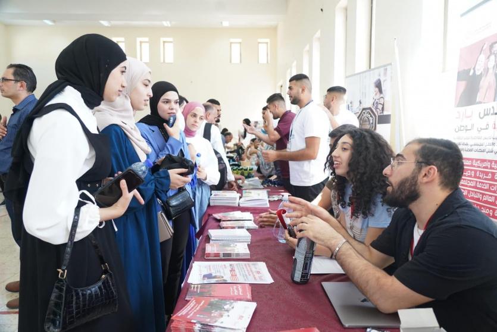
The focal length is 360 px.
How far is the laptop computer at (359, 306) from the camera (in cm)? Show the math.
Edge pixels: (321, 283), (399, 328)
Actual size ≈ 28.0 cm
Apparent size = √((399 − 321)² + (328 − 283)²) = 90 px
Distance = focal length × actual size / apparent size = 360 × 28.0 / 90 = 112.0 cm
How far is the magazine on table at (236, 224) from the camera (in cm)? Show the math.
Edge pixels: (219, 224), (256, 224)
Actual size ≈ 21.2 cm
Apparent size = 256 − 219 = 37 px
Distance = focal length × actual size / apparent size = 360 × 21.2 / 37 = 206.3 cm
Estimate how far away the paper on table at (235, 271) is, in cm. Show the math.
Edge pixels: (189, 273), (269, 273)
Actual size ≈ 30.8 cm
Apparent size = 269 − 189 = 80 px
Distance = focal length × actual size / apparent size = 360 × 30.8 / 80 = 138.6 cm
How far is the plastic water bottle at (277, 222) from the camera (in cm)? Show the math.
Edge pixels: (282, 192), (279, 242)
Actual size ≈ 25.0 cm
Apparent size = √((282 − 279)² + (242 − 192)²) = 50 px
Distance = focal length × actual size / apparent size = 360 × 25.0 / 50 = 180.0 cm
